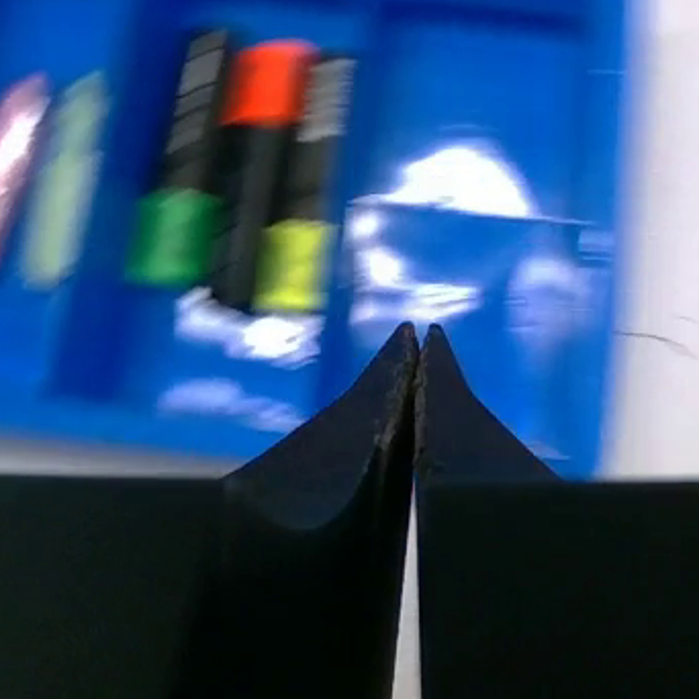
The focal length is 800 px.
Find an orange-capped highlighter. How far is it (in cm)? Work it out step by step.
Position in the image: (268, 84)
Edge pixels: (219, 300), (277, 41)
Size in pixels = √((277 − 219)² + (300 − 41)²) = 265 px
Physical size ≈ 10.4 cm
Depth = focal length × physical size ÷ size in pixels = 800 × 10.4 ÷ 265 = 31.4 cm
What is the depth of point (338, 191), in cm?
30.6
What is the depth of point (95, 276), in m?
0.285
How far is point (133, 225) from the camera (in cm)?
30.4
